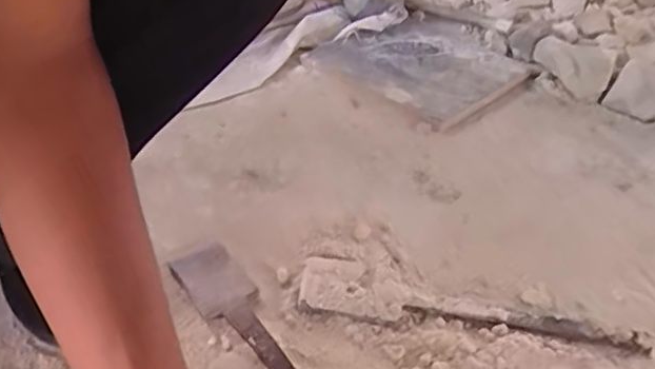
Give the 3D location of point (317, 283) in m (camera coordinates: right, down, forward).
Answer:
(-0.009, 0.091, 0.593)

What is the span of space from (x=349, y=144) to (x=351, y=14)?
0.336 m

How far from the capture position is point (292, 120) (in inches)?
32.57

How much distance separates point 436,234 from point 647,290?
0.213m

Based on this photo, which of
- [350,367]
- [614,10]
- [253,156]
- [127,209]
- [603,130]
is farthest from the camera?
[614,10]

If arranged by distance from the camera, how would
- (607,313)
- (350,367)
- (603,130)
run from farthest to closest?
(603,130) > (607,313) > (350,367)

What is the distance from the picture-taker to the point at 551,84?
94.6cm

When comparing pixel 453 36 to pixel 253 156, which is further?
pixel 453 36

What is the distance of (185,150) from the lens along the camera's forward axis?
0.740 meters

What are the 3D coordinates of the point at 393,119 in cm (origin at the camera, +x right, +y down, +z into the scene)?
(8.5, -8.4, 84.0)

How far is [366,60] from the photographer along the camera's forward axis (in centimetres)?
94.3

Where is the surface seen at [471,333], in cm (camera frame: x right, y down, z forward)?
(12.8, 13.3, 57.3)

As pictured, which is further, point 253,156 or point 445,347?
point 253,156

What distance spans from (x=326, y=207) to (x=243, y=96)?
0.229 metres

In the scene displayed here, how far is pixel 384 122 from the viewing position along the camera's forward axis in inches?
32.86

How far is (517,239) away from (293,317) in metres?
0.272

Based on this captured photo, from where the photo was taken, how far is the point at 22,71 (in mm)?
324

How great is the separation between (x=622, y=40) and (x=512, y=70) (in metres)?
0.195

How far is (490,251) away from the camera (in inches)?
26.52

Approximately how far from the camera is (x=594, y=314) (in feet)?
2.007

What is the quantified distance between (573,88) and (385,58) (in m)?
0.267

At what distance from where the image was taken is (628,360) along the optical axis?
22.64 inches

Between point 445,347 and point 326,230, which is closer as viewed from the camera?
point 445,347
